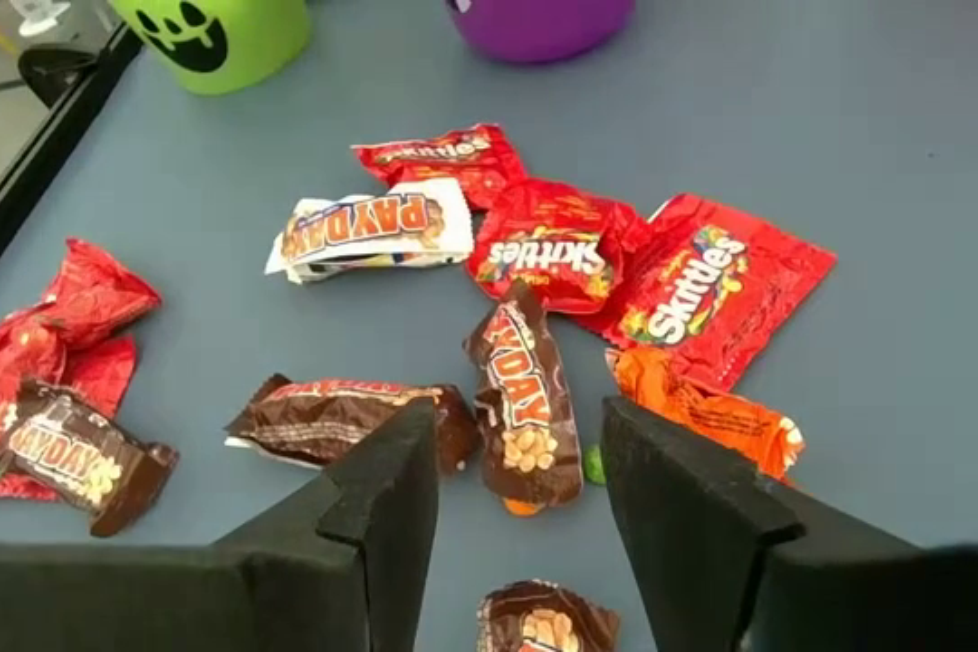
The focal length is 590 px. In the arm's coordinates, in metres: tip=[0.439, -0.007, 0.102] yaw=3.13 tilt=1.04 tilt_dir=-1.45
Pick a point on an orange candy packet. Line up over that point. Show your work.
Orange candy packet: pixel (745, 426)
Spot straight below the gripper: (567, 586)
Gap right in the image ≈ 0.063 m
Gap up in the image ≈ 0.039 m
Image right, in the arm's axes = (cos(yaw), sin(yaw)) = (cos(3.13), sin(3.13)) = (-1.000, 0.012)
Image up, in the arm's axes = (-sin(yaw), cos(yaw)) = (-0.012, -1.000)
Move = gap right × image right + gap up × image up = 0.063 × (-1.000, 0.012) + 0.039 × (-0.012, -1.000) = (-0.063, -0.038) m
New position = tip + move = (0.439, -0.007) + (-0.063, -0.038) = (0.376, -0.045) m
Length of the move = √((-0.063)² + (-0.038)²) = 0.074 m
Already lined up (within 0.02 m)? 0.074 ≥ 0.02, so no
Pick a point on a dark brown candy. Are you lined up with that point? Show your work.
Dark brown candy: pixel (536, 618)
Spot straight below the gripper: (567, 586)
Gap right in the image ≈ -0.008 m
Gap up in the image ≈ -0.013 m
Image right, in the arm's axes = (cos(yaw), sin(yaw)) = (cos(3.13), sin(3.13)) = (-1.000, 0.012)
Image up, in the arm's axes = (-sin(yaw), cos(yaw)) = (-0.012, -1.000)
Move = gap right × image right + gap up × image up = -0.008 × (-1.000, 0.012) + (-0.013) × (-0.012, -1.000) = (0.008, 0.013) m
New position = tip + move = (0.439, -0.007) + (0.008, 0.013) = (0.447, 0.006) m
Length of the move = √(0.008² + 0.013²) = 0.015 m
Lined up (within 0.02 m)? 0.015 < 0.02, so yes
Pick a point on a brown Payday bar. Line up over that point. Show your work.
Brown Payday bar: pixel (60, 444)
Spot straight below the gripper: (567, 586)
Gap right in the image ≈ -0.206 m
Gap up in the image ≈ 0.063 m
Image right, in the arm's axes = (cos(yaw), sin(yaw)) = (cos(3.13), sin(3.13)) = (-1.000, 0.012)
Image up, in the arm's axes = (-sin(yaw), cos(yaw)) = (-0.012, -1.000)
Move = gap right × image right + gap up × image up = -0.206 × (-1.000, 0.012) + 0.063 × (-0.012, -1.000) = (0.205, -0.065) m
New position = tip + move = (0.439, -0.007) + (0.205, -0.065) = (0.644, -0.072) m
Length of the move = √(0.205² + (-0.065)²) = 0.215 m
Already lined up (within 0.02 m)? 0.215 ≥ 0.02, so no
